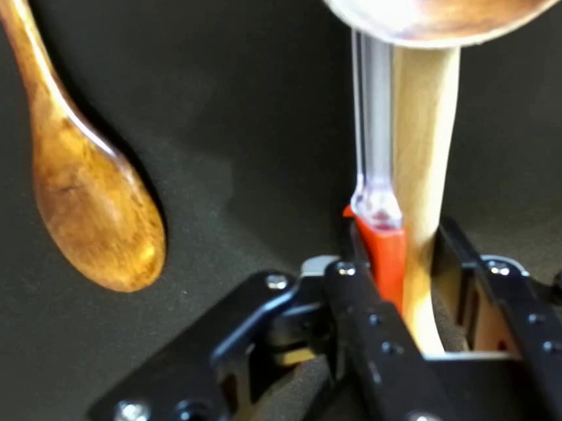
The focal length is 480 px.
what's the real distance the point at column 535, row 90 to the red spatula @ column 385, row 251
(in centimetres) 7.3
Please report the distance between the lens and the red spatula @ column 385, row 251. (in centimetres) 14.9
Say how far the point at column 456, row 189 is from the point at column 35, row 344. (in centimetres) 18.4
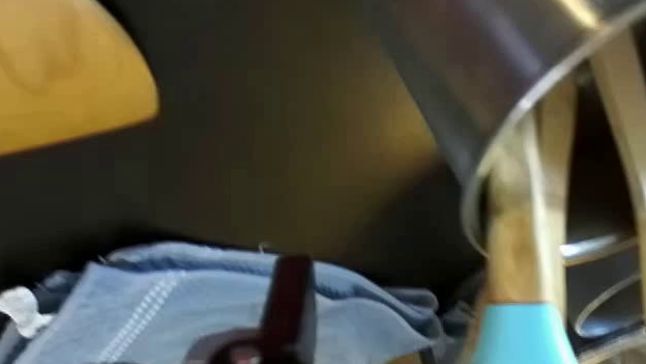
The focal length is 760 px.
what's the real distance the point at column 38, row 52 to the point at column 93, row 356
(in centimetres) 25.2
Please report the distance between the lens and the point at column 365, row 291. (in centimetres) 60.0
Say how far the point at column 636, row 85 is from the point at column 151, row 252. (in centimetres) 30.5
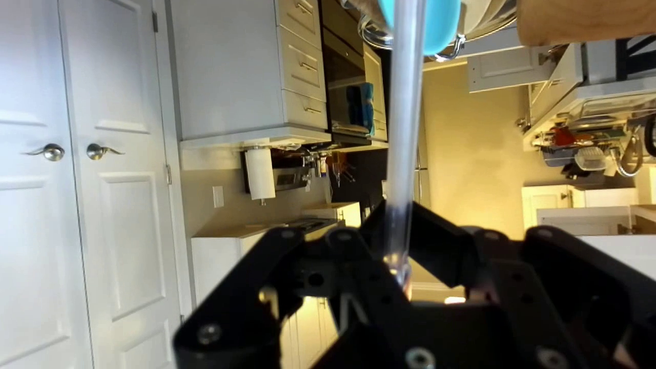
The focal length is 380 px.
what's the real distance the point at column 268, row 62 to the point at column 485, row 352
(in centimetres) 186.9
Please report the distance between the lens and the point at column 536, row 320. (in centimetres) 7.9
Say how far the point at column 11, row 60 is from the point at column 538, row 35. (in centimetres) 173.1
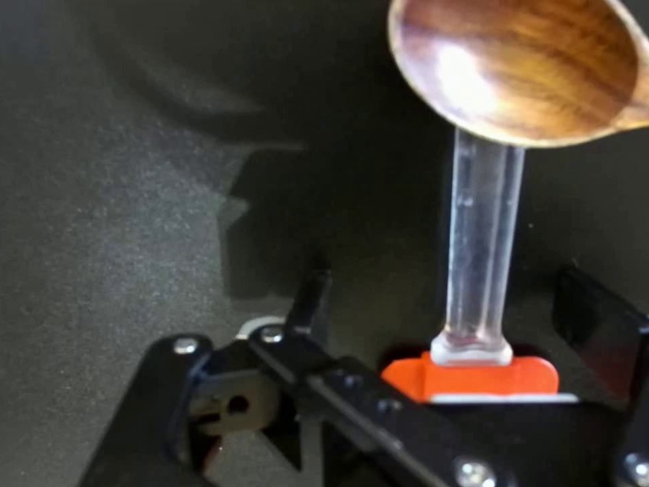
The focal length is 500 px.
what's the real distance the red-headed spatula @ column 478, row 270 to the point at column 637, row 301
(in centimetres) 5.5
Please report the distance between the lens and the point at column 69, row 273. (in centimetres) 16.2
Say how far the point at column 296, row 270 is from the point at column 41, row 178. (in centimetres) 8.0
